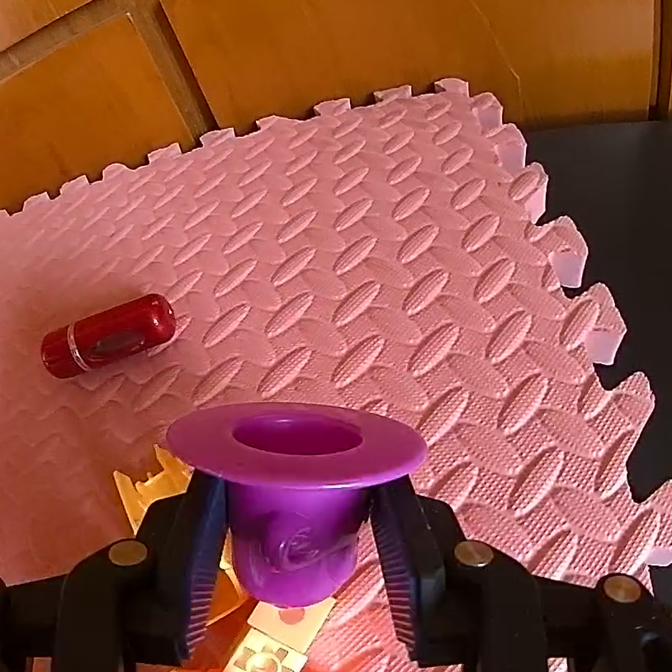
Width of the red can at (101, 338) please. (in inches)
My estimate is 1.0 in.
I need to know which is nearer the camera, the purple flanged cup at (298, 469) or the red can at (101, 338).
The purple flanged cup, by the look of it.
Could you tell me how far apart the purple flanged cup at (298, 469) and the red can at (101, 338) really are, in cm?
Roughly 17.3 cm in a straight line.
